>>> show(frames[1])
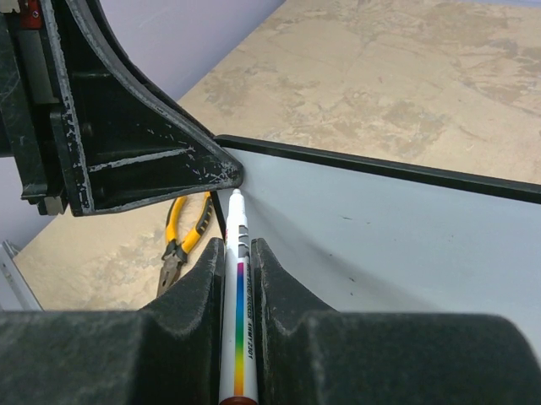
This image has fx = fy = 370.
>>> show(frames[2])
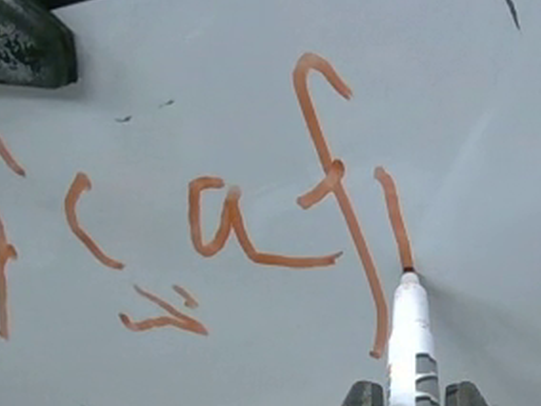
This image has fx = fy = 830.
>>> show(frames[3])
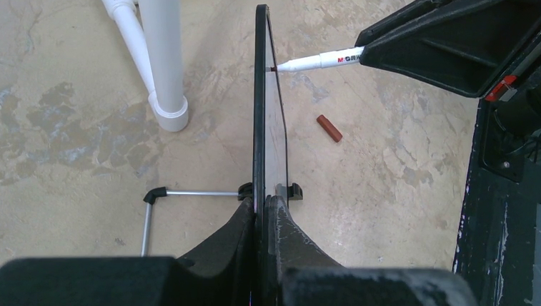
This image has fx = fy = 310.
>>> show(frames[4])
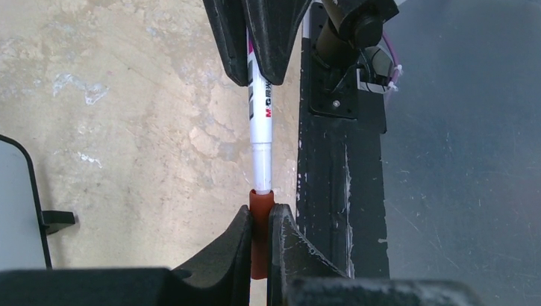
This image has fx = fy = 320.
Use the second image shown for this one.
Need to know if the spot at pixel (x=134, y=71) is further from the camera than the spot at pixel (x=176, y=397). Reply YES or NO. NO
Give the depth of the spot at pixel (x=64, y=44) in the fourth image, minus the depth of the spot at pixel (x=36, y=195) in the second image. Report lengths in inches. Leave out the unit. 6.6
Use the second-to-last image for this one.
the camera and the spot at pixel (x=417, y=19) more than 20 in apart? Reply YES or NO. NO
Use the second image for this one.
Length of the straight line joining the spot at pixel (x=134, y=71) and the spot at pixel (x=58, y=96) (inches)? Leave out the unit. 0.9
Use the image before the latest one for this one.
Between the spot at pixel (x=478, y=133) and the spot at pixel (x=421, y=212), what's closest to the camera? spot at pixel (x=421, y=212)
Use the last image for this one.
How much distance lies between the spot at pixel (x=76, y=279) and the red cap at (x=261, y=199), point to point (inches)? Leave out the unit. 4.2
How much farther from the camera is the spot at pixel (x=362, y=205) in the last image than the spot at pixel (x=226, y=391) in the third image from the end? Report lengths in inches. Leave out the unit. 5.4
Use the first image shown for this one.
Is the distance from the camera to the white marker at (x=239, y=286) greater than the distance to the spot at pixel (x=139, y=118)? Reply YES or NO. NO
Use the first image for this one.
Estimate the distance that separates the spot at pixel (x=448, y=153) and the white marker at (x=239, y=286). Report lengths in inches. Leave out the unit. 14.4
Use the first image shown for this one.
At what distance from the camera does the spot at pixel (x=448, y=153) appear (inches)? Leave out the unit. 16.3
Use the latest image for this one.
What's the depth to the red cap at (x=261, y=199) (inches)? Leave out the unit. 5.5
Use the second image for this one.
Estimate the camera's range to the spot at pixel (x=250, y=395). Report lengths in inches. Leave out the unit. 9.6
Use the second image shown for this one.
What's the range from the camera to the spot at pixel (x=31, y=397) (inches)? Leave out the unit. 11.0
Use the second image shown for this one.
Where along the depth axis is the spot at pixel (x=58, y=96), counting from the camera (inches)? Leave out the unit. 8.1
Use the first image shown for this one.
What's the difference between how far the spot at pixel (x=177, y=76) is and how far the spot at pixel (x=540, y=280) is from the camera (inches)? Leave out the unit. 18.2
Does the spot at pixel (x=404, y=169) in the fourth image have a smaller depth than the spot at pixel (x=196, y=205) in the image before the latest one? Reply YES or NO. NO
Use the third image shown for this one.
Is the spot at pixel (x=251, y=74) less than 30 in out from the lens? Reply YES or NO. YES
